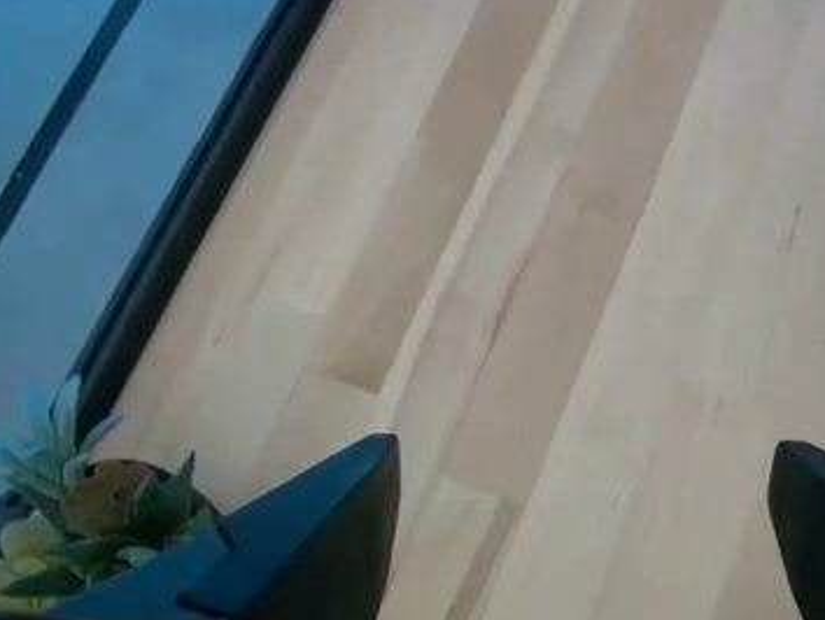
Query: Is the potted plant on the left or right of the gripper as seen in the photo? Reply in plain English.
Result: Horizontally, the potted plant is offset from the gripper to the left.
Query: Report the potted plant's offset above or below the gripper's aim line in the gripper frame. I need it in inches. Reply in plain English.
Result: In the gripper's frame, the potted plant sits relative to its pointing line, up or down, at 4.1 in down.
